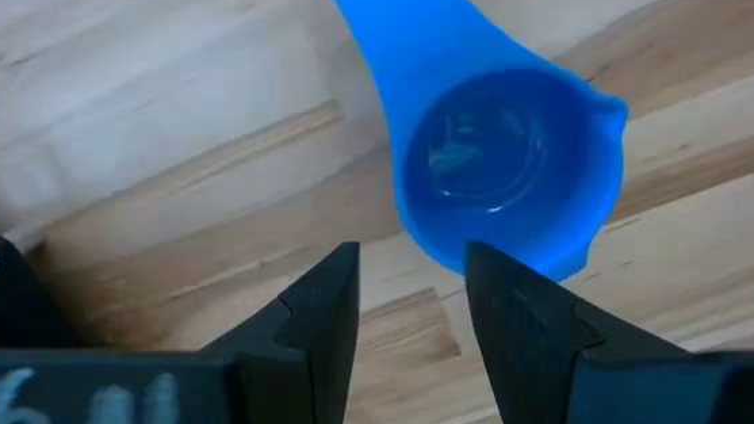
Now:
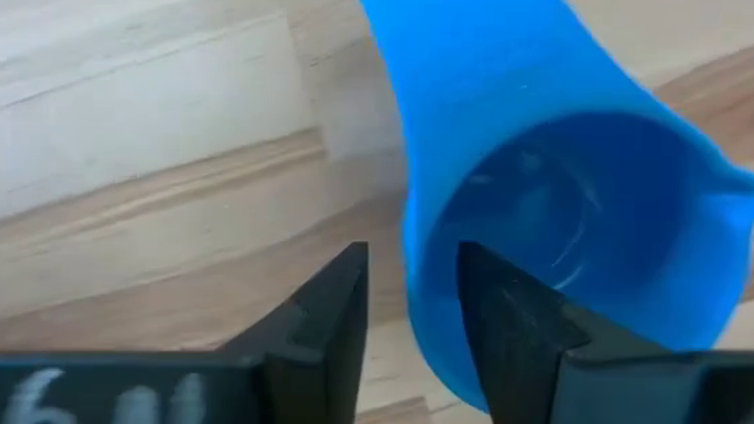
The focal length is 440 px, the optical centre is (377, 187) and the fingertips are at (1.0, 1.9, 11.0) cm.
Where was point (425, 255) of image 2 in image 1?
[408, 190]
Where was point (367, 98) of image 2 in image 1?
[364, 77]
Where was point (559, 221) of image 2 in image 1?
[512, 150]
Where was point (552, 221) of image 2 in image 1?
[506, 149]
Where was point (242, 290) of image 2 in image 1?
[298, 217]
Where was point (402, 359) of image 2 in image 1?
[411, 260]
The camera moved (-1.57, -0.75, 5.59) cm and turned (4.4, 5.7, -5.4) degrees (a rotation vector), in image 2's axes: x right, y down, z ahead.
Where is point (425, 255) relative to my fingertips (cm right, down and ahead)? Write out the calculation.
Same point in image 1: (408, 190)
Lens distortion: small
Without the rotation = (408, 190) rotated by (-4.4, -5.7, 5.4) degrees = (362, 225)
Disparity in x = 362 - 425 = -63 px
Pixels from centre = 362 - 377 = -15 px
Depth = (focal length * move right - pixels from centre * move ahead) / disparity = (440 * (-1.57) - (-15) * 5.59) / (-63) = (-690.8 - (-83.85)) / (-63) = -606.95 / (-63) = 9.6 cm
Right of the camera = (x - centre x) * depth / focal length = (425 - 377) * 9.6 / 440 = 1.0 cm
Down from the camera = (y - centre y) * depth / focal length = (255 - 187) * 9.6 / 440 = 1.5 cm
Offset = (right, down, depth) - fingertips = (1.0, 1.5, 9.6) - (1.0, 1.9, 11.0) = (0.0, -0.4, -1.4) cm
Between the fingers? yes
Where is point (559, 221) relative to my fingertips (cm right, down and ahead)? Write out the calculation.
Same point in image 1: (512, 150)
Lens distortion: small
Without the rotation = (512, 150) rotated by (-4.4, -5.7, 5.4) degrees = (466, 195)
Disparity in x = 466 - 559 = -93 px
Pixels from centre = 466 - 377 = 89 px
Depth = (focal length * move right - pixels from centre * move ahead) / disparity = (440 * (-1.57) - 89 * 5.59) / (-93) = (-690.8 - 497.51) / (-93) = -1188.31 / (-93) = 12.8 cm
Right of the camera = (x - centre x) * depth / focal length = (559 - 377) * 12.8 / 440 = 5.3 cm
Down from the camera = (y - centre y) * depth / focal length = (221 - 187) * 12.8 / 440 = 1.0 cm
Offset = (right, down, depth) - fingertips = (5.3, 1.0, 12.8) - (1.0, 1.9, 11.0) = (4.3, -0.9, 1.8) cm
Between the fingers? no
